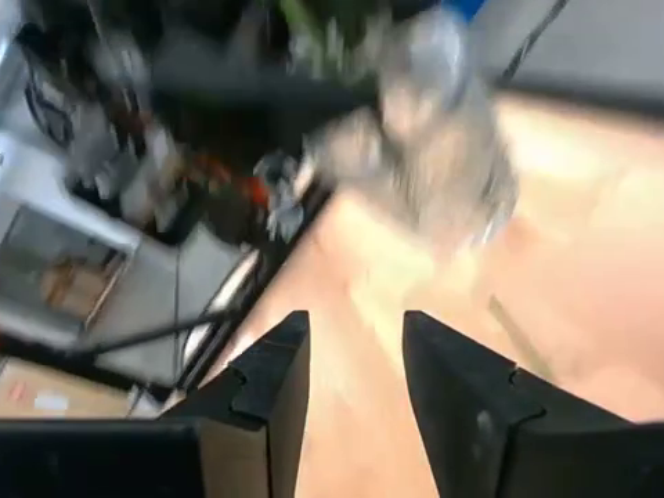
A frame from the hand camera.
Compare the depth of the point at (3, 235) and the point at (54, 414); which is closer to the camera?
Closer: the point at (54, 414)
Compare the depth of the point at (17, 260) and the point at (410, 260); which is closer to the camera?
Closer: the point at (410, 260)
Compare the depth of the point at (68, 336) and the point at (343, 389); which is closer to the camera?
Closer: the point at (343, 389)
